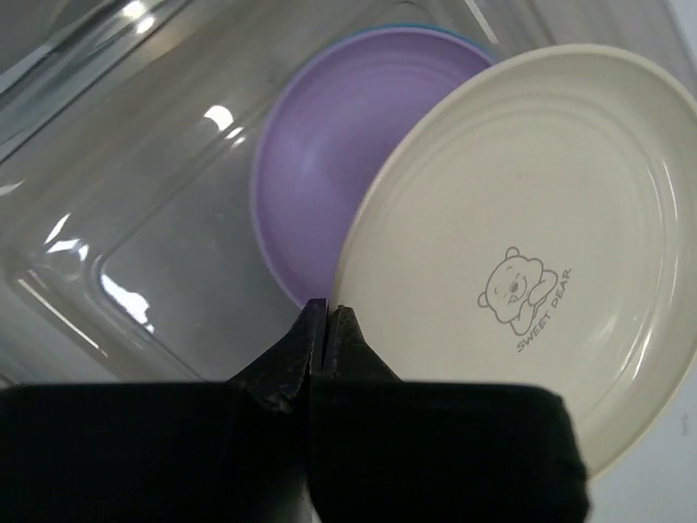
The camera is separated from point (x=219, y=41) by 0.263 m.
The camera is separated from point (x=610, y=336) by 0.213 m.
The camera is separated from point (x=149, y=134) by 0.264 m.
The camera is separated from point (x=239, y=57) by 0.267 m.
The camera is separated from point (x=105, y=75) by 0.252 m.
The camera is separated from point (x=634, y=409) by 0.210 m.
